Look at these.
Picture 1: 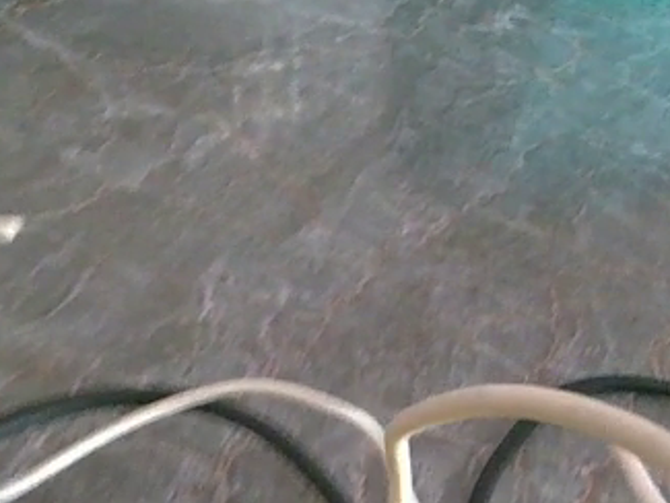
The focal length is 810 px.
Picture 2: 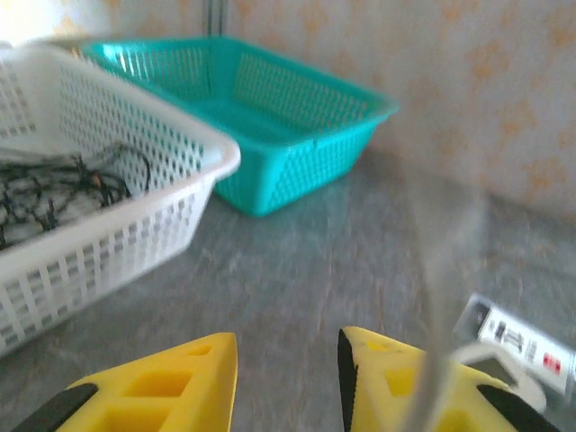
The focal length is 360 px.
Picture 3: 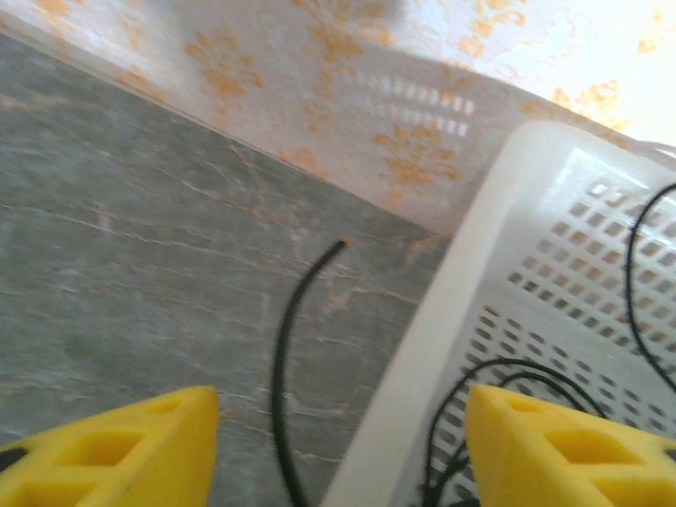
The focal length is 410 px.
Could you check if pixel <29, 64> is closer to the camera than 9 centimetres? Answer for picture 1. no
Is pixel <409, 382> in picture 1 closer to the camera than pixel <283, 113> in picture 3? yes
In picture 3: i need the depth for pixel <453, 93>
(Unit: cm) ~23.5 centimetres
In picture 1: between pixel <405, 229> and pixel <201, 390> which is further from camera pixel <405, 229>
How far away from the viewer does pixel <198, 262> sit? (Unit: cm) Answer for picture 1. ~15.9 centimetres
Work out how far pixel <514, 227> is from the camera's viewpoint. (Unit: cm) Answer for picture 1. ~19.1 centimetres
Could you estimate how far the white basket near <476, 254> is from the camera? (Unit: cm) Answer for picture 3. ~14.3 centimetres
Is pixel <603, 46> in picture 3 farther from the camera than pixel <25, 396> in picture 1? yes
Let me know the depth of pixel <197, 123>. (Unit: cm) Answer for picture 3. ~29.2 centimetres
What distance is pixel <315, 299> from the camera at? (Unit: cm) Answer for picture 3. ~23.8 centimetres
